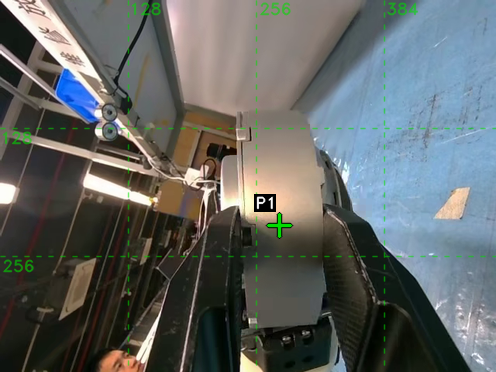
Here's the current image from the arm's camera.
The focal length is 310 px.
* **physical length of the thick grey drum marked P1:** 7.4 cm.
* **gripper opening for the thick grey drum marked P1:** 2.4 cm.
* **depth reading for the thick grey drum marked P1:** 9.0 cm.
